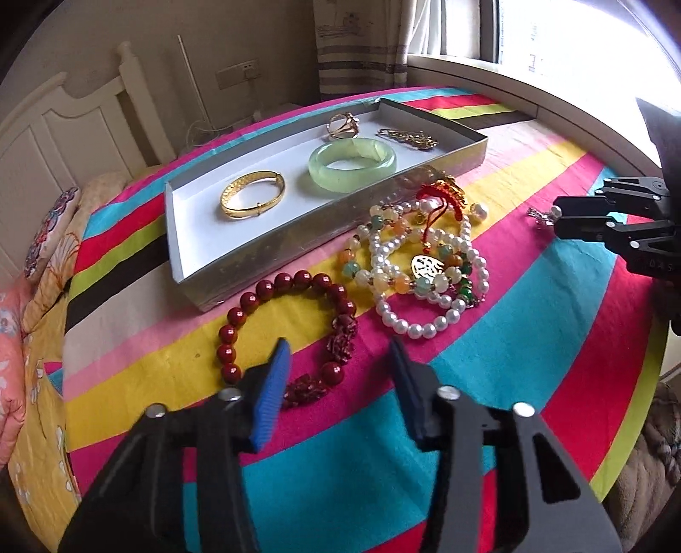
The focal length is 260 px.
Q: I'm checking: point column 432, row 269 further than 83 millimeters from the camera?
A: Yes
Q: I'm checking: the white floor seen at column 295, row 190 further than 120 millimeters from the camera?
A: Yes
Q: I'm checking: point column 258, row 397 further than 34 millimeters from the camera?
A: Yes
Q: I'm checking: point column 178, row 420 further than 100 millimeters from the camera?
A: No
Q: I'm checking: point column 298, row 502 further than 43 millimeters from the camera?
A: Yes
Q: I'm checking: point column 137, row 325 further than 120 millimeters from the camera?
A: Yes
